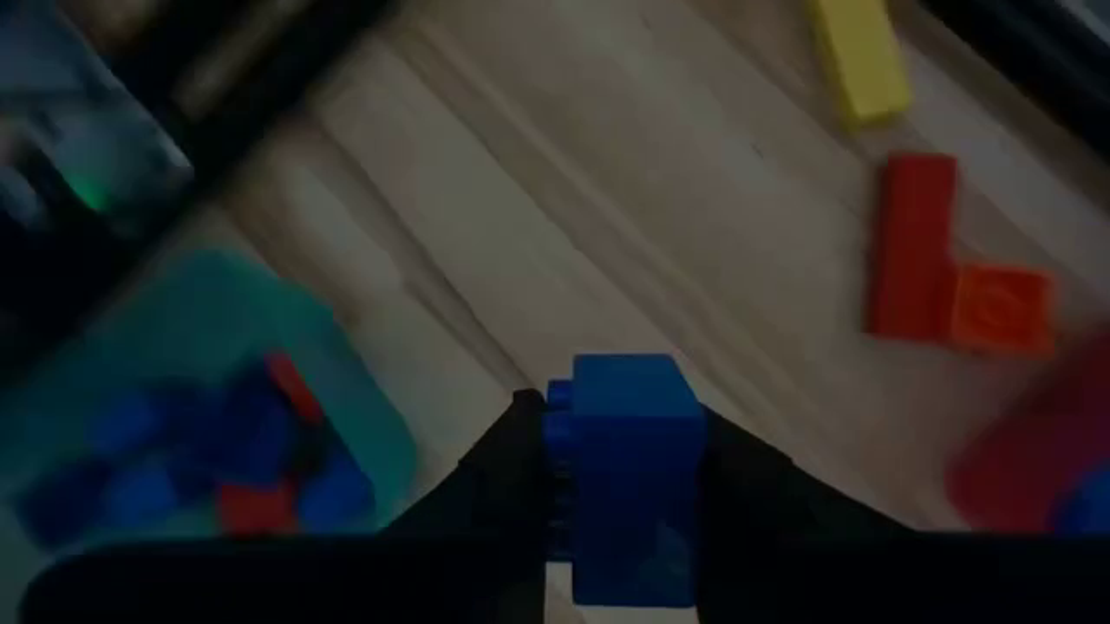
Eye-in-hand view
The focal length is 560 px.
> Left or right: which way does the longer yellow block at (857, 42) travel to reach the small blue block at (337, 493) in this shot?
left
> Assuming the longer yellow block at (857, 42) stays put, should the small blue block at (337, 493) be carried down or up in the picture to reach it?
up
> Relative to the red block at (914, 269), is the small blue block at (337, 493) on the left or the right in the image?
left
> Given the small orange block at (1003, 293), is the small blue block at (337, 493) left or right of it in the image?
left
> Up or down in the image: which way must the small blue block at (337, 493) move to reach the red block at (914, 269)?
up
